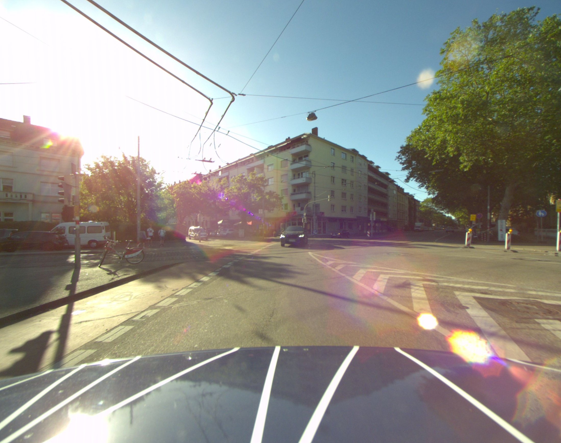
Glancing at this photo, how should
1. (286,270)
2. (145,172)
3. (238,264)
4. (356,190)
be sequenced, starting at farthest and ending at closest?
(356,190), (145,172), (238,264), (286,270)

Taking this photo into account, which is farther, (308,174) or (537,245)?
(308,174)

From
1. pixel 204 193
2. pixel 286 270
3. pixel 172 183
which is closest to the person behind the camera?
pixel 286 270

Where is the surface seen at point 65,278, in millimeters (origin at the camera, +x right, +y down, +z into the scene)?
(-6578, 1736, 6989)

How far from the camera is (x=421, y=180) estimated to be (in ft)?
123

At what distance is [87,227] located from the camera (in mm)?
18783

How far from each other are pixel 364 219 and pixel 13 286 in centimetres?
5557

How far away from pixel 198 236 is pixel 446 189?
43.9 meters

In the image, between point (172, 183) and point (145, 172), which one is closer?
point (145, 172)

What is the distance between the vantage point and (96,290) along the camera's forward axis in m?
5.83

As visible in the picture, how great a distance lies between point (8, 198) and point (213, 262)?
120 ft

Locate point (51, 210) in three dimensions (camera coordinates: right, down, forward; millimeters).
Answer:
(-32660, -1499, 32986)

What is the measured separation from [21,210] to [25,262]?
3067 centimetres

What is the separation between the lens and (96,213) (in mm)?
25011

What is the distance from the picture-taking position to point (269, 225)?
154 feet

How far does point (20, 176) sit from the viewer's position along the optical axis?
31125mm

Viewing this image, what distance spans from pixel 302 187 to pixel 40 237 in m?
32.0

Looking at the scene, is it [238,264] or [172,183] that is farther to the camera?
[172,183]

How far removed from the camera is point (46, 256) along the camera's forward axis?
504 inches

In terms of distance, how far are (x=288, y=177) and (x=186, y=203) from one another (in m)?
21.0

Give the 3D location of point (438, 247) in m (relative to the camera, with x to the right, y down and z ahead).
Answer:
(8.79, 1.44, 12.92)

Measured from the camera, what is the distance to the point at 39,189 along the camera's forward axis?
32.3 meters

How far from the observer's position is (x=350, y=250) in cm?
1115
